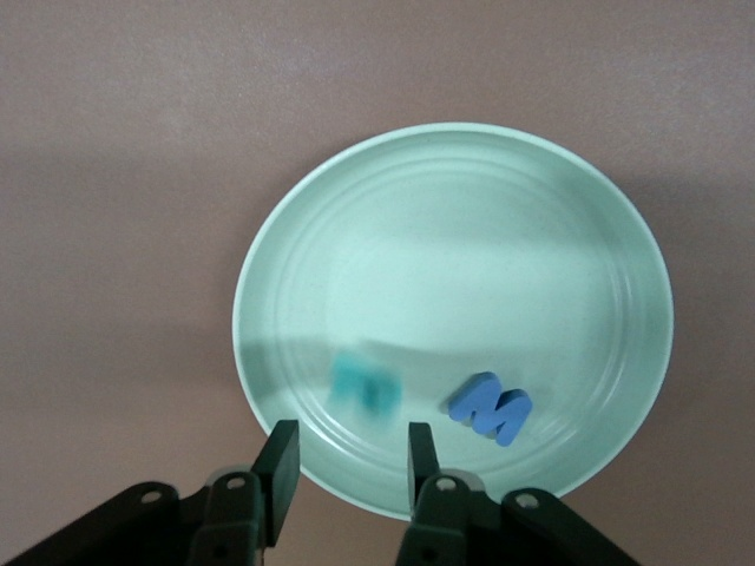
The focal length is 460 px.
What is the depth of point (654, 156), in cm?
20.6
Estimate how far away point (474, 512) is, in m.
0.110
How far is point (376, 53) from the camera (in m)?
0.199
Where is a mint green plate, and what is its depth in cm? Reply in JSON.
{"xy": [446, 252], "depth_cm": 22.0}
